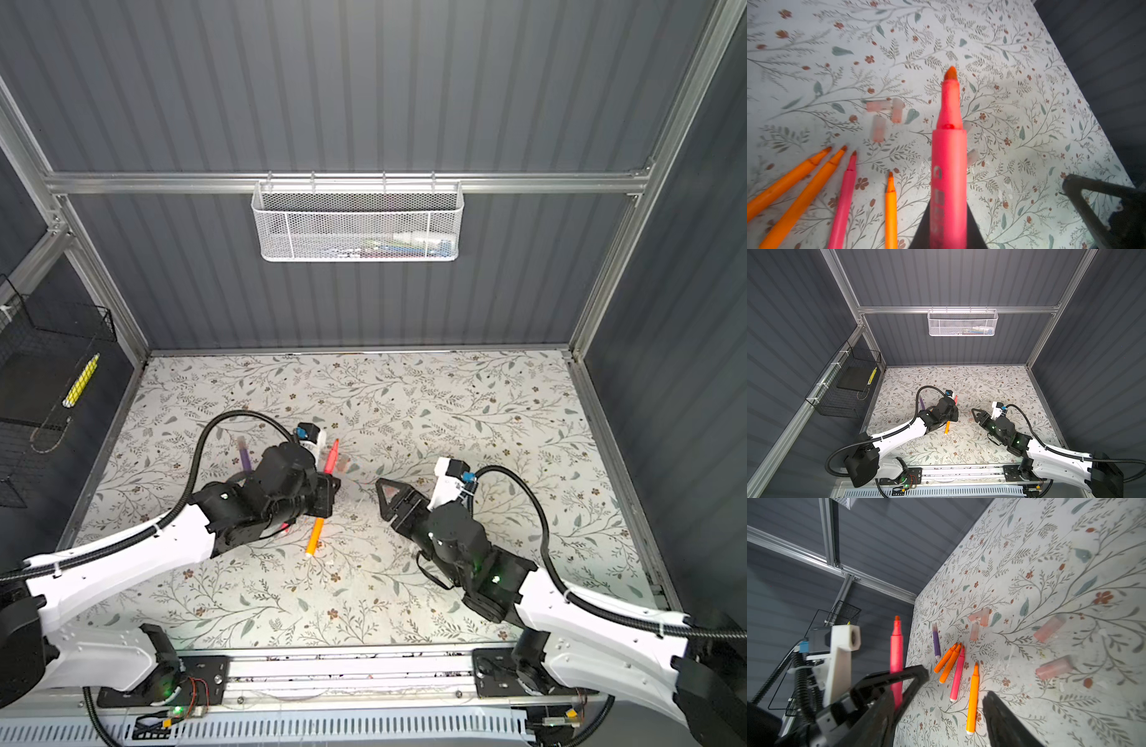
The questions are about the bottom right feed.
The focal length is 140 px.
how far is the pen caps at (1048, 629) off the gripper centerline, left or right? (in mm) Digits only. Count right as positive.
+156
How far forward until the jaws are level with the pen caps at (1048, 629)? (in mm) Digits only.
105
